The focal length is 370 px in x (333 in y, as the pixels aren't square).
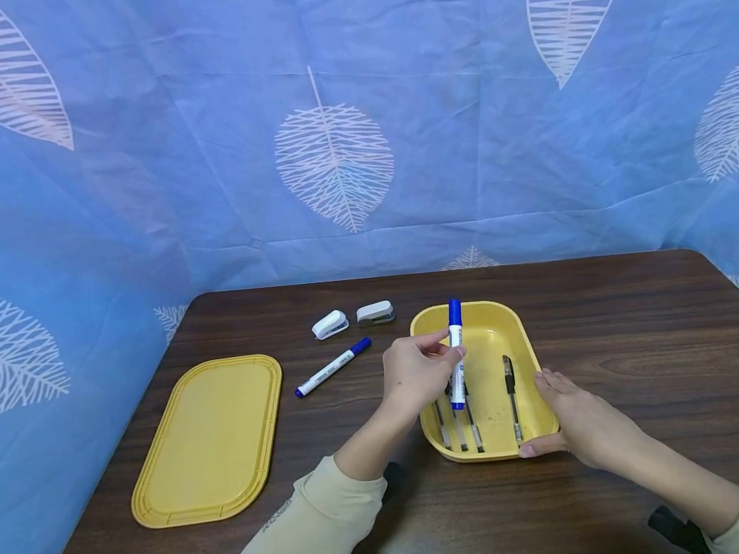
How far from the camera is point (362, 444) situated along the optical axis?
0.329 metres

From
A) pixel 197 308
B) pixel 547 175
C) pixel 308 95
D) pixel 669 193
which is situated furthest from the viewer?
pixel 197 308

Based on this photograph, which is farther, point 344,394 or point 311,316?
point 311,316

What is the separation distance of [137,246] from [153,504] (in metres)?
0.394

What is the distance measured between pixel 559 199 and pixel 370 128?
0.315 m

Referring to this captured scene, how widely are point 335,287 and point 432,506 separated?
1.463ft

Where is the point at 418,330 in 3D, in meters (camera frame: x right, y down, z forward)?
(0.075, 0.088, 0.546)

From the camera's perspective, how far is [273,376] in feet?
1.943

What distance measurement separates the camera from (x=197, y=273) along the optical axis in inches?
28.43

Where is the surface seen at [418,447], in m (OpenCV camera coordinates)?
(0.065, 0.253, 0.486)

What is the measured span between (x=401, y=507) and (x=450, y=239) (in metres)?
0.444

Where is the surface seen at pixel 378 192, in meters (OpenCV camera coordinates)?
(0.014, -0.144, 0.569)

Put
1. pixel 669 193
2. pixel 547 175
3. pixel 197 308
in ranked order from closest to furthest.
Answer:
1. pixel 547 175
2. pixel 669 193
3. pixel 197 308

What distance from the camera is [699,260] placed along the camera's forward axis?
62.9 centimetres

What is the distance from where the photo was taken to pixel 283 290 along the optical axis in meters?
0.761

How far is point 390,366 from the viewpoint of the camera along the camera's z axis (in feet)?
1.260

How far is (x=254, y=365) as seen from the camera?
0.612 m

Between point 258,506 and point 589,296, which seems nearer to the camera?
point 258,506

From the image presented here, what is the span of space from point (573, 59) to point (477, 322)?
0.409 meters

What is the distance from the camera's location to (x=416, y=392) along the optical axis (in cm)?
35.4

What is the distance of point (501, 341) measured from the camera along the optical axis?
1.837ft

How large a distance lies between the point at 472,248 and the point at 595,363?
11.30 inches

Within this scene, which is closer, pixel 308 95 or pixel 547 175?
pixel 308 95
